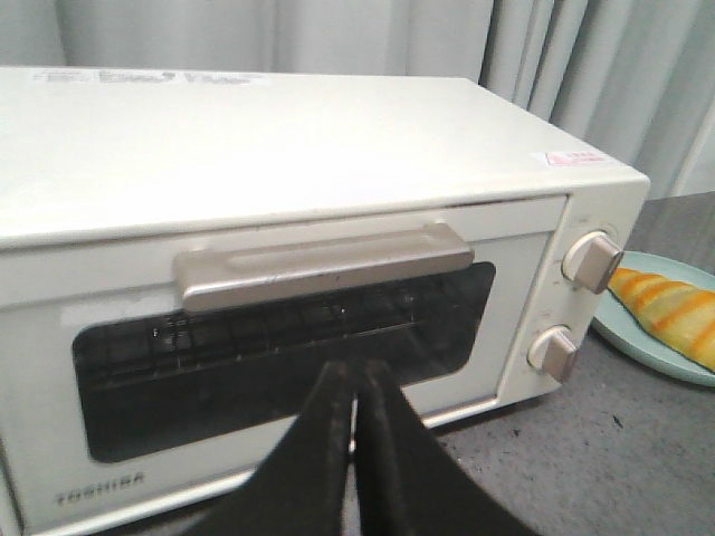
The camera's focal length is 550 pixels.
The camera depth at the spot at pixel 258,390 is 28.7 centimeters.
The spot at pixel 354,449 appears at a camera distance of 10.6 centimeters.
As far as I can tell, the spot at pixel 666,363 is 47.5 centimeters from the camera.
